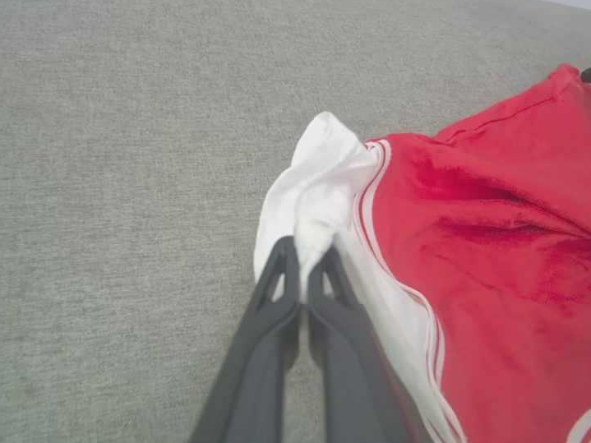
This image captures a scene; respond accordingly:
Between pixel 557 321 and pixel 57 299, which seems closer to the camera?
pixel 57 299

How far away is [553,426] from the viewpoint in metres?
0.187

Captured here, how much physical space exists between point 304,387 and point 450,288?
0.306 feet

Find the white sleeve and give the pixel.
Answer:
(320, 174)

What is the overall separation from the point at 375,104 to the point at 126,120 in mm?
159

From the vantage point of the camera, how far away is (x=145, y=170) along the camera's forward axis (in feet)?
0.699

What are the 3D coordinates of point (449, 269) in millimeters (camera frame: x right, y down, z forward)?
(84, 26, 216)

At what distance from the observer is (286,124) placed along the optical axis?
0.819 feet

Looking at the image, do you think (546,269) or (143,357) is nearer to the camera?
(143,357)

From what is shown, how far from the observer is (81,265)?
182 millimetres

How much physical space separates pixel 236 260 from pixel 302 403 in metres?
0.072

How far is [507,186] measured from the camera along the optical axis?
23.0cm

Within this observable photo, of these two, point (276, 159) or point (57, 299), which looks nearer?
point (57, 299)

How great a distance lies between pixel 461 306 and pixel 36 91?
25.8cm

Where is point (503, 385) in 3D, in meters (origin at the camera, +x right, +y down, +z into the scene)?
(0.102, 0.080, 0.190)

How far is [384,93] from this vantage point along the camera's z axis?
0.285 metres

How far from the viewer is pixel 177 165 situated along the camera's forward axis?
21.8 cm

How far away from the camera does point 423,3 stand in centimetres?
38.6
